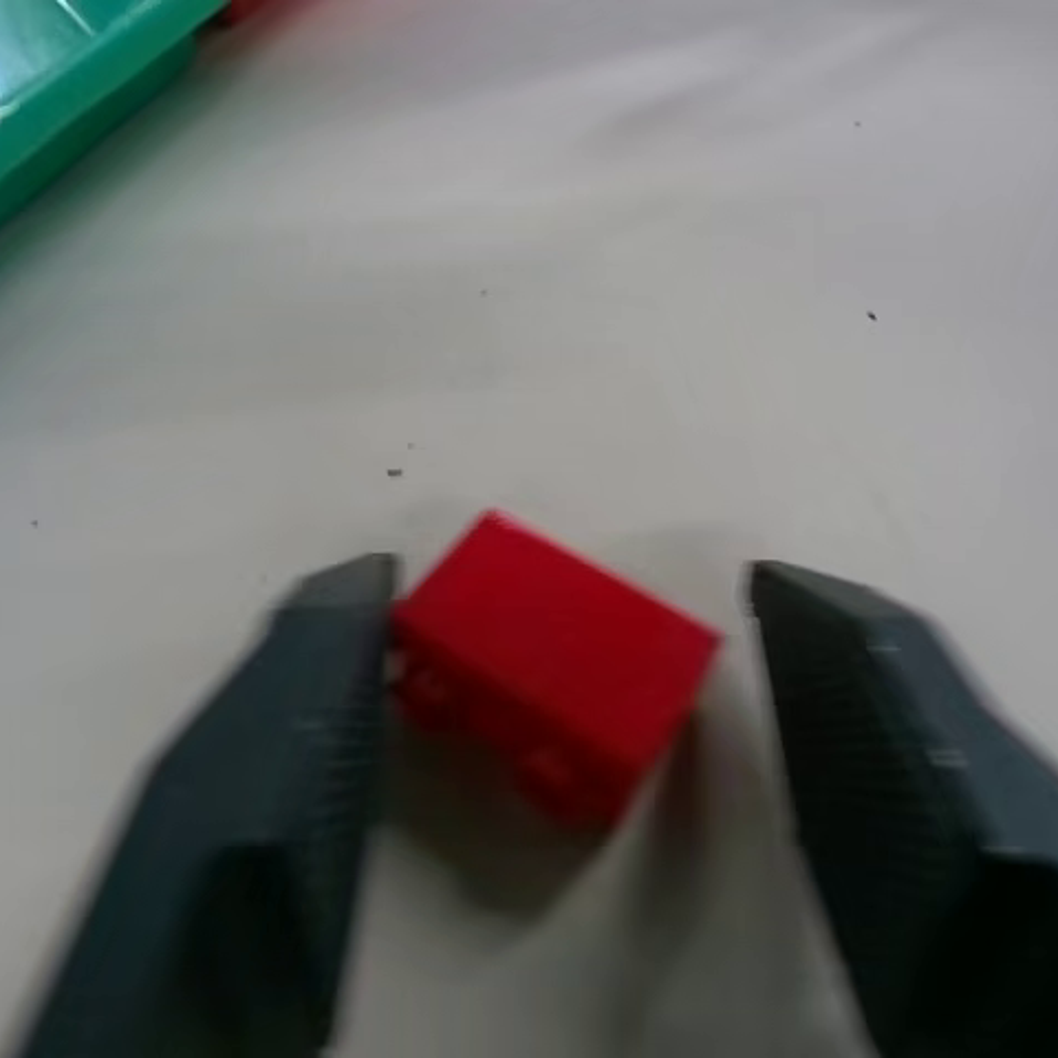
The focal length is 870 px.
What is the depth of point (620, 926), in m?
0.093
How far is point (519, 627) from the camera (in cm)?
9.6
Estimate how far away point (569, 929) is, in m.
0.093
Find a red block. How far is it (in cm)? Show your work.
Position in the image: (545, 660)
Edges: (415, 589), (666, 744)
Span in the image = √((666 − 415)² + (744 − 589)²) = 295 px
True span ≈ 3.3 cm
Depth = focal length × true span / span in the image = 870 × 3.3 / 295 = 9.7 cm
